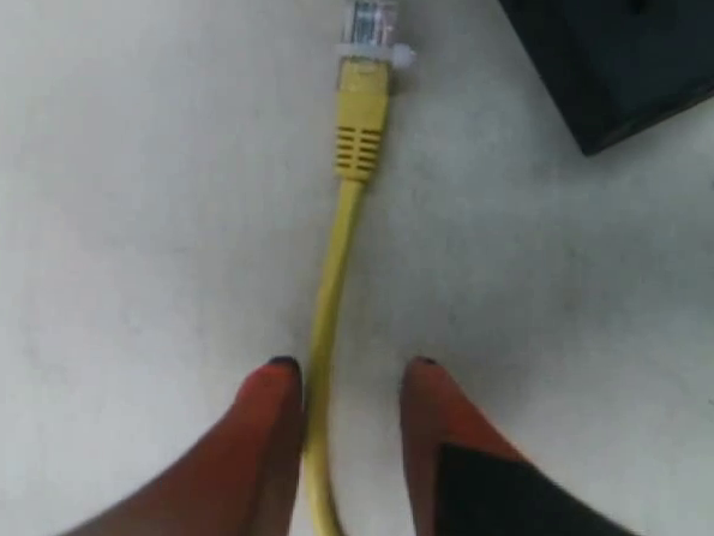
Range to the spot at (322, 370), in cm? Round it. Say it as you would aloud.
Thirteen centimetres
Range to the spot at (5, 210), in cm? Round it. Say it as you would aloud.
Fourteen centimetres
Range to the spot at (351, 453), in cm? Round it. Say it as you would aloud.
Thirteen centimetres
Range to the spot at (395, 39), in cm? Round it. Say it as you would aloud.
Thirteen centimetres
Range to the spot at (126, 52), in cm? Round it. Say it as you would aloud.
Fourteen centimetres
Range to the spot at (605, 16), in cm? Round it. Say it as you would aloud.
Ten centimetres
